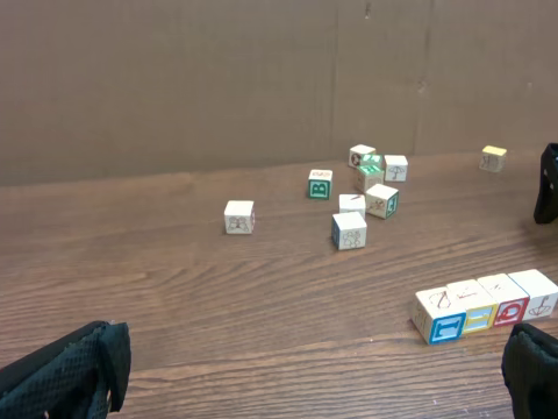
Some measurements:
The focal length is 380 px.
(1) Compute the depth of the brown wall at [163, 82] in camera coordinates.
[A] 34.3 cm [B] 21.0 cm [C] 55.8 cm [D] 12.9 cm
Solution: [C] 55.8 cm
(2) How far does the camera sit from pixel [505, 243]?
[A] 23.3 cm [B] 41.0 cm
Solution: [B] 41.0 cm
(3) Between pixel [45, 244] and the brown wall at [163, 82], what's the distance?
[A] 18.3 cm [B] 27.0 cm
Solution: [B] 27.0 cm
(4) What depth would a depth sensor at the camera report for pixel [415, 355]?
[A] 15.3 cm [B] 29.1 cm
Solution: [B] 29.1 cm
(5) closest to cam between pixel [233, 270] and pixel [352, 78]?
[A] pixel [352, 78] [B] pixel [233, 270]
Solution: [B] pixel [233, 270]
